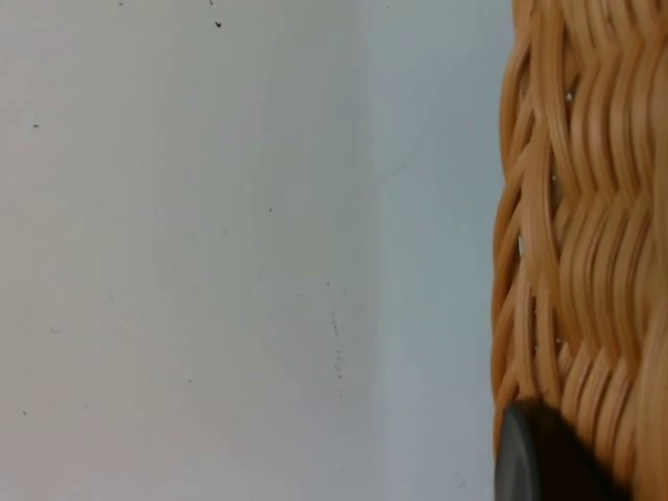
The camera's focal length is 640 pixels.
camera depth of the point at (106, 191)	28.0 cm.
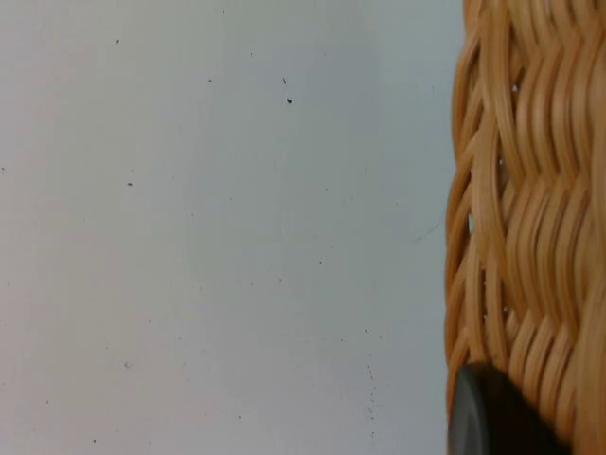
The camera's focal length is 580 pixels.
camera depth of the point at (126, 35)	27.7 cm.
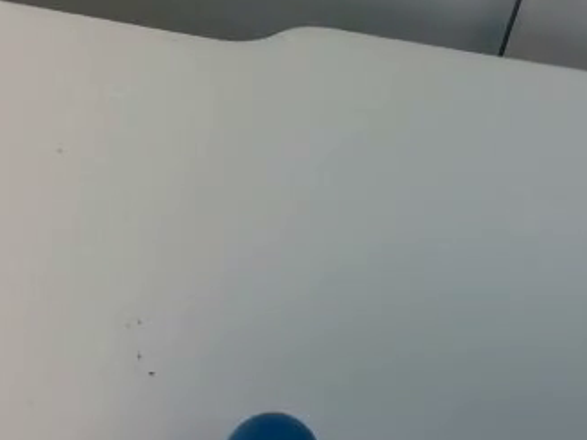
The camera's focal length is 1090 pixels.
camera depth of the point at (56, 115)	63.2 cm.
